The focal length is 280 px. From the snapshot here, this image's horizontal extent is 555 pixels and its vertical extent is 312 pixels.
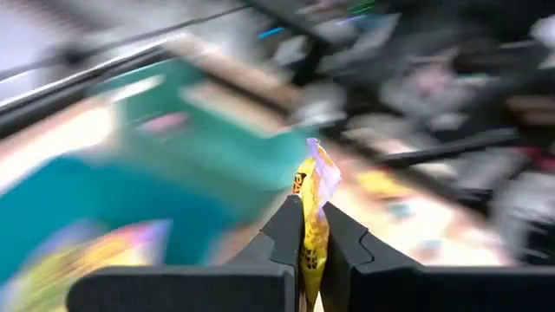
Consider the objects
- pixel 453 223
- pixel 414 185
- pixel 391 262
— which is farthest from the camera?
pixel 414 185

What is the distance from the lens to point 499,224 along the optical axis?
572 millimetres

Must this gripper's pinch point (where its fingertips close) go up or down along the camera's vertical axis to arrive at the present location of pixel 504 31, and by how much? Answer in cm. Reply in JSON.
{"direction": "up", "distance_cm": 11.6}

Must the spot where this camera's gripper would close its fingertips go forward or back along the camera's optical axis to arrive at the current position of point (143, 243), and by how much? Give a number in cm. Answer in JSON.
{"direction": "forward", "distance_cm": 9.3}

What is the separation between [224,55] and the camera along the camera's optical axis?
1.932 feet

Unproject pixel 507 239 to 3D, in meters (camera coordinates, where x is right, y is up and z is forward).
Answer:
(0.438, -0.156, 0.535)

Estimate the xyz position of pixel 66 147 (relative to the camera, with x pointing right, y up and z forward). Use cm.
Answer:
(-20.4, 1.0, 26.6)

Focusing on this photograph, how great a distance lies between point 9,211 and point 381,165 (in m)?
0.54

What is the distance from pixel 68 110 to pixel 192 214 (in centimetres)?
20.2

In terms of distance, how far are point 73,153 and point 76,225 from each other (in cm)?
5.1

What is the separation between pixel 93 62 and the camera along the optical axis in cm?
37.0

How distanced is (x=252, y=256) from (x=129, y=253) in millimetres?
171

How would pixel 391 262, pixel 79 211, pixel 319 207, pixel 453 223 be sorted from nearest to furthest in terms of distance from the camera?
1. pixel 391 262
2. pixel 319 207
3. pixel 79 211
4. pixel 453 223

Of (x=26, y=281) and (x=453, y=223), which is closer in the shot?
(x=26, y=281)

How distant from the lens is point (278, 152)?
377mm

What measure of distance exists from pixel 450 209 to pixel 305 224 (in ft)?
1.87

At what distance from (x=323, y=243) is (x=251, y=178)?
0.596ft

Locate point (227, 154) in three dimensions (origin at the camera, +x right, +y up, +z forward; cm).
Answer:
(-6.8, 0.5, 36.5)

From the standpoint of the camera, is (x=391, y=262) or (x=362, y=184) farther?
(x=362, y=184)

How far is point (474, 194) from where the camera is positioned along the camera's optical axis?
0.61 metres

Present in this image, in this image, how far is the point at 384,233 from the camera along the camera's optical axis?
0.39m

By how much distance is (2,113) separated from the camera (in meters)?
0.25

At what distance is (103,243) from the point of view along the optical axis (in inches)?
7.48

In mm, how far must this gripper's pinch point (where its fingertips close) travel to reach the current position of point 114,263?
150

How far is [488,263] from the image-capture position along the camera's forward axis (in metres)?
0.45

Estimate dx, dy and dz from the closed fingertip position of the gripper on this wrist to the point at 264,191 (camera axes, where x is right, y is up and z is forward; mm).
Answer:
(-25, -11, 151)

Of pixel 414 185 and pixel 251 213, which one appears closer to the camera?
pixel 251 213
